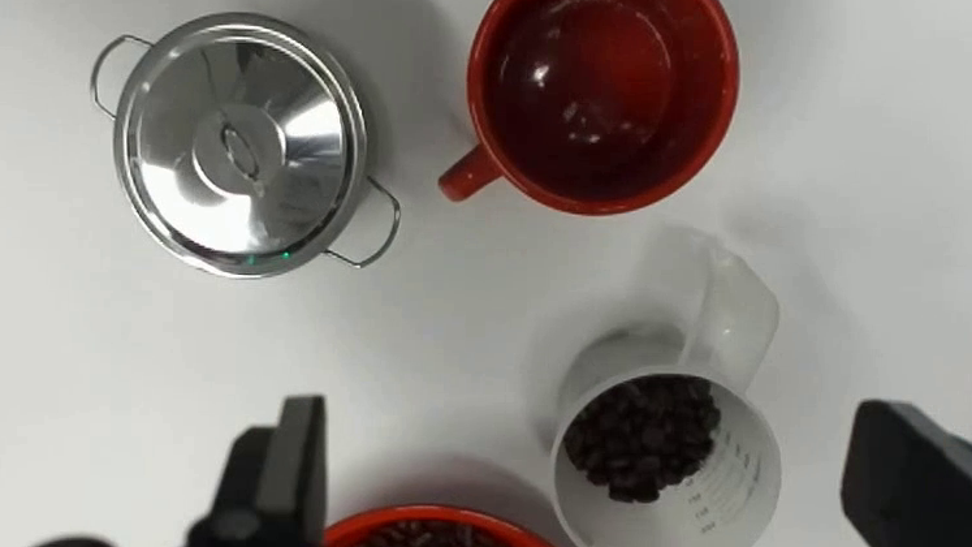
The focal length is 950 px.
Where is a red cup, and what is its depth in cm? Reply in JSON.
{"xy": [601, 72], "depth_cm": 41.3}
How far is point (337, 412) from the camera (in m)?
0.466
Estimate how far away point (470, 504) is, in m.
0.470
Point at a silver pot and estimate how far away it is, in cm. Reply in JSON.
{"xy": [237, 124], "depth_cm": 36.9}
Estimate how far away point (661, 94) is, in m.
0.405
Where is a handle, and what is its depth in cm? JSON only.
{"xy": [376, 254], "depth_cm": 44.4}
